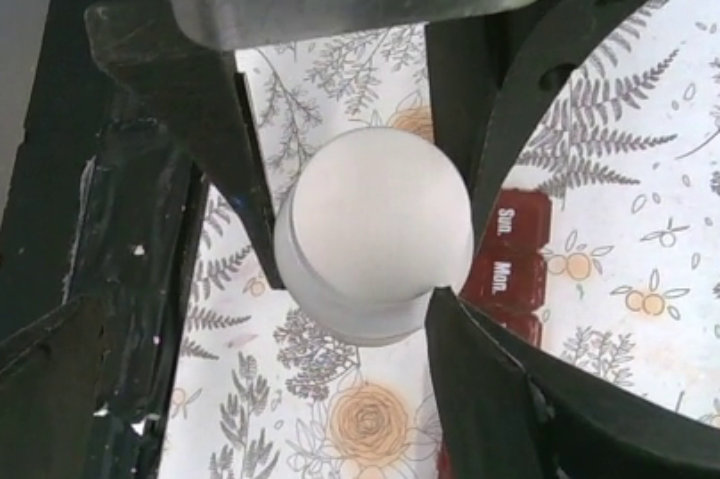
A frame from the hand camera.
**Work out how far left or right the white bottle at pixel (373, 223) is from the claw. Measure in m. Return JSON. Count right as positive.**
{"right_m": 0.023}

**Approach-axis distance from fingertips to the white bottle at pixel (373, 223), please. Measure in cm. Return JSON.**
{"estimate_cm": 1.5}

